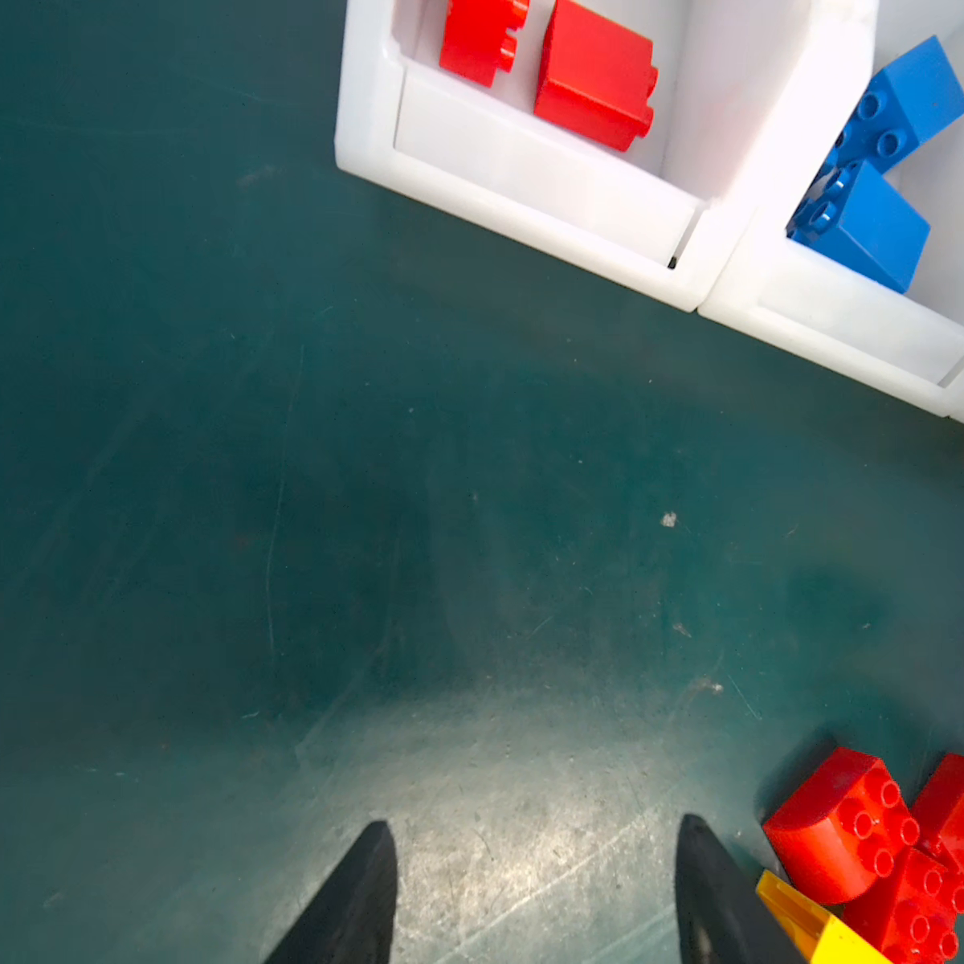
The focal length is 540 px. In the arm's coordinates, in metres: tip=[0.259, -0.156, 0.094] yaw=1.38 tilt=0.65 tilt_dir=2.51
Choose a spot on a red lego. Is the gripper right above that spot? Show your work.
Red lego: at (594, 71)
Spot straight below the gripper: (458, 697)
Offset right in the image ≈ 0.042 m
Offset up in the image ≈ 0.201 m
Image right, in the arm's axes = (cos(yaw), sin(yaw)) = (cos(1.38), sin(1.38)) = (0.190, 0.982)
Image up, in the arm's axes = (-sin(yaw), cos(yaw)) = (-0.982, 0.190)
Move = offset right × image right + offset up × image up = 0.042 × (0.190, 0.982) + 0.201 × (-0.982, 0.190) = (-0.189, 0.079) m
Target = tip + move = (0.259, -0.156) + (-0.189, 0.079) = (0.070, -0.077) m
Distance to move = √((-0.189)² + 0.079²) = 0.205 m
Lined up (within 0.02 m)? 0.205 ≥ 0.02, so no
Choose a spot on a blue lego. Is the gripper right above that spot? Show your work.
Blue lego: at (857, 222)
Spot straight below the gripper: (458, 697)
Offset right in the image ≈ 0.137 m
Offset up in the image ≈ 0.155 m
Image right, in the arm's axes = (cos(yaw), sin(yaw)) = (cos(1.38), sin(1.38)) = (0.190, 0.982)
Image up, in the arm's axes = (-sin(yaw), cos(yaw)) = (-0.982, 0.190)
Move = offset right × image right + offset up × image up = 0.137 × (0.190, 0.982) + 0.155 × (-0.982, 0.190) = (-0.126, 0.164) m
Target = tip + move = (0.259, -0.156) + (-0.126, 0.164) = (0.133, 0.008) m
Distance to move = √((-0.126)² + 0.164²) = 0.207 m
Lined up (within 0.02 m)? 0.207 ≥ 0.02, so no
